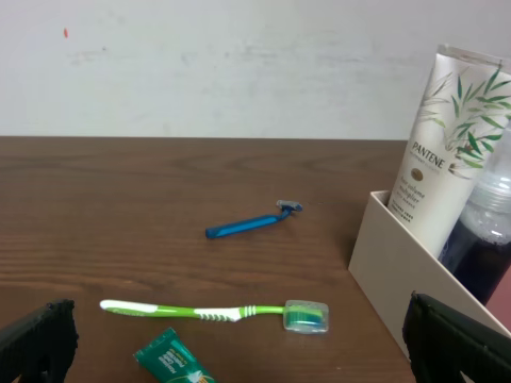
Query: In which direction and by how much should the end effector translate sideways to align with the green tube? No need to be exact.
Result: 5 cm to the left
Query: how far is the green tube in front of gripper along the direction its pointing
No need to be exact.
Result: 10 cm
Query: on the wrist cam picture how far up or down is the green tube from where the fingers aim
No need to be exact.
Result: 15 cm down
